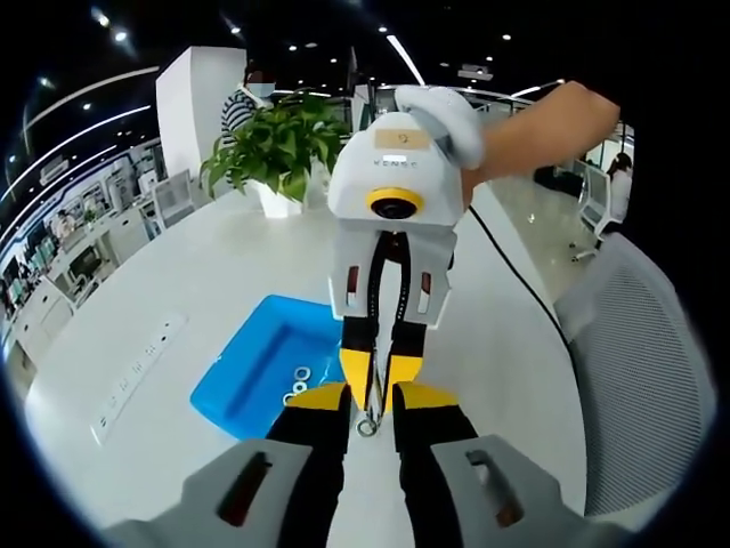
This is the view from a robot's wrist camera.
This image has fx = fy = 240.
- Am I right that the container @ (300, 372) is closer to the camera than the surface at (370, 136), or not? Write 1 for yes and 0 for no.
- 0
